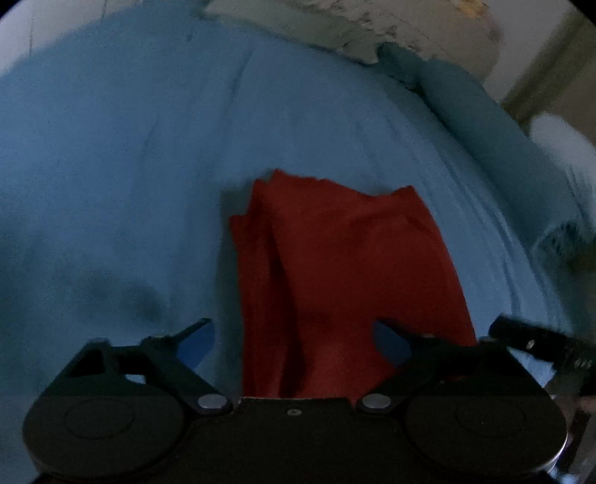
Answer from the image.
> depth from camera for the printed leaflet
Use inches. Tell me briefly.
I'd need a view that shows the printed leaflet, and this one doesn't.
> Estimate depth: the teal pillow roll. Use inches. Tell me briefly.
25.6 inches or so.
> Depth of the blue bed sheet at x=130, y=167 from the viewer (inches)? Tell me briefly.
Around 7.9 inches.
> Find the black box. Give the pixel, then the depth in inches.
I can't find the black box in this picture.
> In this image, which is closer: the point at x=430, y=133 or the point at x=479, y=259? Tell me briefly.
The point at x=479, y=259.
